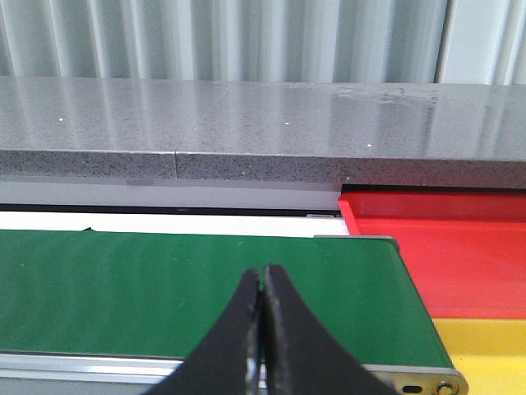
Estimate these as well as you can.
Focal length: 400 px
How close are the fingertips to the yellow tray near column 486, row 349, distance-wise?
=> Approx. 30.2 cm.
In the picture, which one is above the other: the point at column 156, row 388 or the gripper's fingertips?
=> The gripper's fingertips.
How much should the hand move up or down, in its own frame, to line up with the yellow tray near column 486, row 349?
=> 17.1 cm down.
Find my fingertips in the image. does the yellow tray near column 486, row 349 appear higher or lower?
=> Lower.
